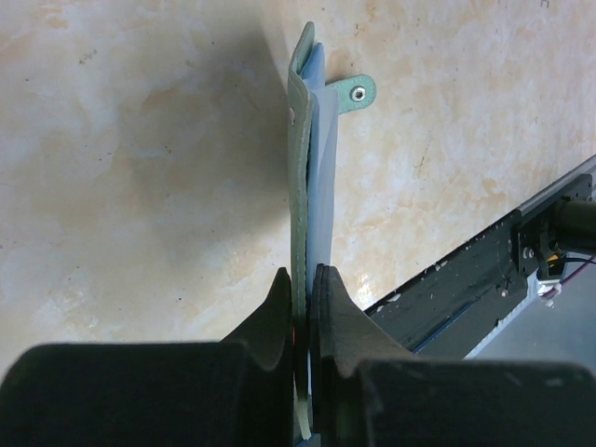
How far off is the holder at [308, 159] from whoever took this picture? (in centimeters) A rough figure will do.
11 centimeters.
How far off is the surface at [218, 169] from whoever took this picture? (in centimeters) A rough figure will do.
22 centimeters.
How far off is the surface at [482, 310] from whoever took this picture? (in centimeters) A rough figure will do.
41 centimeters.
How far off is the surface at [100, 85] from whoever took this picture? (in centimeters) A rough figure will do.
18 centimeters.
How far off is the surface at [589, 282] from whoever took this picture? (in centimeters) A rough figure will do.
60 centimeters.
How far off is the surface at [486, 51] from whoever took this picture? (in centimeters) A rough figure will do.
35 centimeters.
